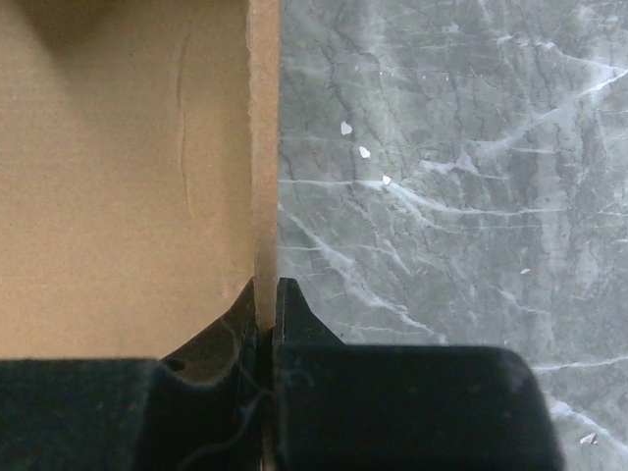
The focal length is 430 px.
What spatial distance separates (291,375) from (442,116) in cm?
13.6

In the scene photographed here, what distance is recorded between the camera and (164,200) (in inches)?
5.61

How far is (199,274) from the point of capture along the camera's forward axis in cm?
15.5

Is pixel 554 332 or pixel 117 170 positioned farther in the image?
pixel 554 332

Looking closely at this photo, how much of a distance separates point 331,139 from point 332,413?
12.4 centimetres

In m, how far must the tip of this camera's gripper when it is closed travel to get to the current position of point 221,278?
0.023

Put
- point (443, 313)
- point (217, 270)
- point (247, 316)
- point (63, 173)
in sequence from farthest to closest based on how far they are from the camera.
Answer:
point (443, 313)
point (217, 270)
point (63, 173)
point (247, 316)

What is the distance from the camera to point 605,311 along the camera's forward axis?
0.195m

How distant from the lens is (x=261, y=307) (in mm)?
105

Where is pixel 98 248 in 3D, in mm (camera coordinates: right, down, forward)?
(-76, 5, 145)

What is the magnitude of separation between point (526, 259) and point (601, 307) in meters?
0.049

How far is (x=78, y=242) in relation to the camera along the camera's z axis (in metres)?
0.143

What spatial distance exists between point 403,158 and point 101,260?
0.371 feet

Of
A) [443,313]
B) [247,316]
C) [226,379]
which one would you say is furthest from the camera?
[443,313]

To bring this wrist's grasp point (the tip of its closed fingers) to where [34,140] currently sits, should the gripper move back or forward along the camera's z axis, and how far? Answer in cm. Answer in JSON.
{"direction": "back", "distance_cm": 2.0}

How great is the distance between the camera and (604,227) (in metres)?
0.178

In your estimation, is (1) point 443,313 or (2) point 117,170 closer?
(2) point 117,170

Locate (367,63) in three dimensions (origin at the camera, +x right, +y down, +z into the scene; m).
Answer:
(0.017, -0.056, 0.139)

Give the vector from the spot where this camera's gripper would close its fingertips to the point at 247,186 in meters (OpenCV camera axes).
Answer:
(-0.009, -0.035, -0.004)

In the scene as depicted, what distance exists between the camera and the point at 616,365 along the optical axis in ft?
0.685

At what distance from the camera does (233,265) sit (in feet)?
0.510

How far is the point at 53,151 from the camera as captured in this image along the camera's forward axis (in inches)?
5.16

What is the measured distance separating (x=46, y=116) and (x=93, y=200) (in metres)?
0.029

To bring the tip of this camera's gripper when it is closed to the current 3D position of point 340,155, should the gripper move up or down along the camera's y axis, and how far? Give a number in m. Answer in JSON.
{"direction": "up", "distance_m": 0.046}

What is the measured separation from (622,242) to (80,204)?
8.32 inches

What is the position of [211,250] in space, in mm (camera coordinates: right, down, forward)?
(-37, 5, 152)

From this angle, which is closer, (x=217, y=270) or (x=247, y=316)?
(x=247, y=316)
